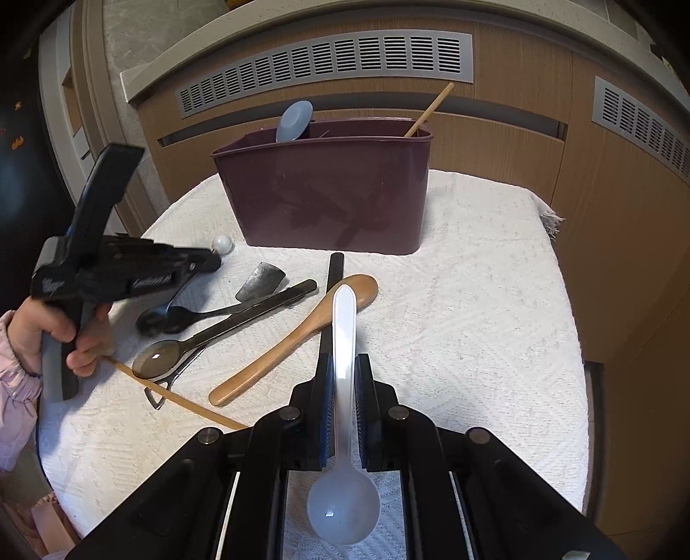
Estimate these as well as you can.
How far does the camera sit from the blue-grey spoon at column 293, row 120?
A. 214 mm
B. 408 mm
A. 214 mm
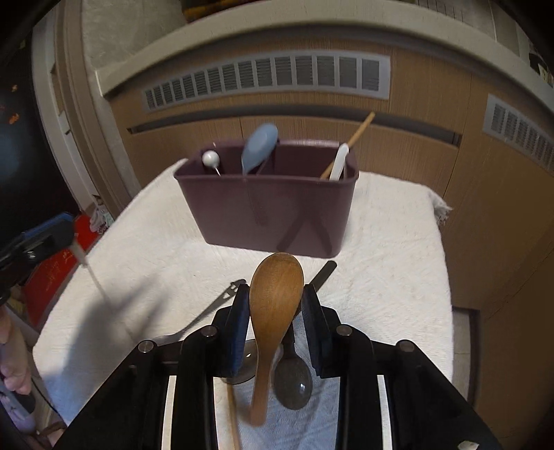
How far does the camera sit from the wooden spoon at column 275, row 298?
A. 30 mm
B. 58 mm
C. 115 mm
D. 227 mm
C. 115 mm
